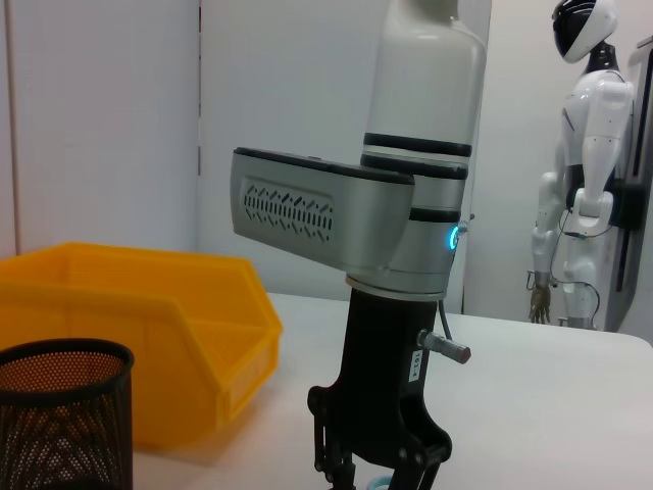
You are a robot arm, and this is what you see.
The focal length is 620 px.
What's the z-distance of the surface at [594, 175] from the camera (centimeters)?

Roughly 178.8 cm.

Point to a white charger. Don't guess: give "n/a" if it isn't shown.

n/a

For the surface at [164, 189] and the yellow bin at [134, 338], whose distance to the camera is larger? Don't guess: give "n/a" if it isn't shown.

The surface at [164, 189].

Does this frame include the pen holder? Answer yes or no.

Yes.

